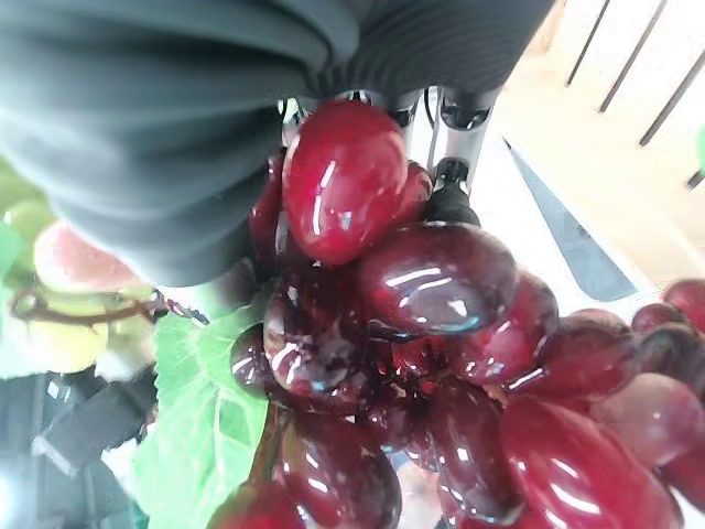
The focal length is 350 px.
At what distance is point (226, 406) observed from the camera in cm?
8.6

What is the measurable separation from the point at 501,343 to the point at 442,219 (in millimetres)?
33

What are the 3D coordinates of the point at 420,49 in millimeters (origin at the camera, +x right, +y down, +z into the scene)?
(16, -43, 65)

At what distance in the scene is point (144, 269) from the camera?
2.70 inches

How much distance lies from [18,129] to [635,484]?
0.358ft

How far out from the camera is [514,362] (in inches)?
3.00

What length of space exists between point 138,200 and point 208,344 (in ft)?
0.139

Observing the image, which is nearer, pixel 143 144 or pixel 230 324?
pixel 143 144

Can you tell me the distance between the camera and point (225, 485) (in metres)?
0.082

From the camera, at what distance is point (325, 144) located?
0.223ft

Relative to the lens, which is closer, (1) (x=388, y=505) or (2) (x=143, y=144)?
(2) (x=143, y=144)

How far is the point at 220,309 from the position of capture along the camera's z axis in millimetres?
81

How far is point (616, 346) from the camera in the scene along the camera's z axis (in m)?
0.077

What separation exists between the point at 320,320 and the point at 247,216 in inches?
1.01

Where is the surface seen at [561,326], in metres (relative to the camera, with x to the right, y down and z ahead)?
(0.053, 0.010, 0.081)

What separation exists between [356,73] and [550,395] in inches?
3.15

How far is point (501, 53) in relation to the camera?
0.071 meters

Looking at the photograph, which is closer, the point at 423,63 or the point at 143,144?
the point at 143,144

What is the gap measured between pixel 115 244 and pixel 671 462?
0.367 ft

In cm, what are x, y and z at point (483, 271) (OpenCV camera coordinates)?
(2.8, -0.2, 6.7)

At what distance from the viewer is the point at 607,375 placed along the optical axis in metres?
0.075
